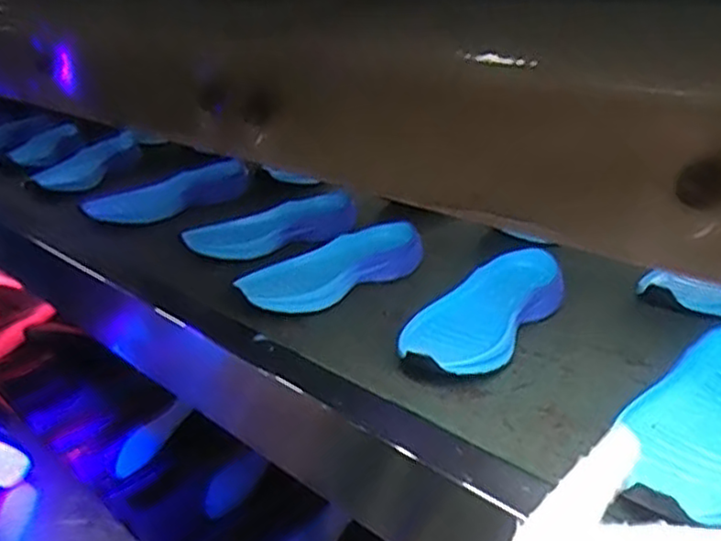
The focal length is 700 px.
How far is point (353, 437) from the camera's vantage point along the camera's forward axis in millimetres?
1049

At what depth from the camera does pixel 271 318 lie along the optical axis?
705mm

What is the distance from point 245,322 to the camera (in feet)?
2.329

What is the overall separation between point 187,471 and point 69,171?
0.560m

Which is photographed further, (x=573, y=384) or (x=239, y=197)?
(x=239, y=197)

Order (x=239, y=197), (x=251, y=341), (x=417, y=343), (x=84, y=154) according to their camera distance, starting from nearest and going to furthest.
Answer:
(x=417, y=343) → (x=251, y=341) → (x=239, y=197) → (x=84, y=154)

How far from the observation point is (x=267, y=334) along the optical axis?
69.2cm

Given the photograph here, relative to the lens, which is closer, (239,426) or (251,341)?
(251,341)

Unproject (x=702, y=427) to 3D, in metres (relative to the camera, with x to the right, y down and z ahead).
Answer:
(0.233, 0.107, 0.489)

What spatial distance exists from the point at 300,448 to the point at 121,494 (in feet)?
1.066

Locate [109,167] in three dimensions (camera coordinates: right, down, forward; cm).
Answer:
(-45.9, -18.8, 126.5)

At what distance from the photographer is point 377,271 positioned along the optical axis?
754 mm

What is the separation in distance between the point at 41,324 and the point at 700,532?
1509mm

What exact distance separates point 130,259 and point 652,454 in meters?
0.702

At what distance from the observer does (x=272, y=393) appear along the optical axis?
1.082m

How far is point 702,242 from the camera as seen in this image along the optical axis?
205 millimetres

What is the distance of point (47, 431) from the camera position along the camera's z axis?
1.328m

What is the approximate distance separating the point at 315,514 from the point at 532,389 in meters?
0.536

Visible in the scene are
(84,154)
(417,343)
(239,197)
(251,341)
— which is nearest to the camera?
(417,343)

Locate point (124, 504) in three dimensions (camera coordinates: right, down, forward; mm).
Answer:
(-390, 387, 1144)

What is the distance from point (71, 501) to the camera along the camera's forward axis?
3.739 ft

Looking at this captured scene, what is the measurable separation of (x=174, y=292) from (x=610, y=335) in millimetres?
491

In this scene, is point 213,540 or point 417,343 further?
point 213,540
